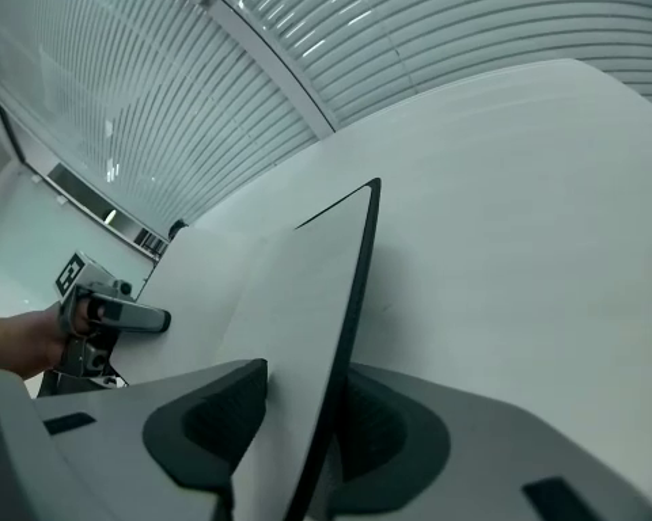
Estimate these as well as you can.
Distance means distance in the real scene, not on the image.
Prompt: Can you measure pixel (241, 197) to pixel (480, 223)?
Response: approx 48 cm

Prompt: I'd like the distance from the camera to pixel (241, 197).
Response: Close to 46 cm.

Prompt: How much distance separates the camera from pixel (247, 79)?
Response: 29 cm.

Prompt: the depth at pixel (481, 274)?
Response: About 11 cm.

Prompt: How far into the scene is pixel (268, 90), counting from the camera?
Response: 31 cm, roughly.

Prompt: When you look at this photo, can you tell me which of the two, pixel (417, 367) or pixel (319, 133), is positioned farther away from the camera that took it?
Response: Pixel (319, 133) is further.

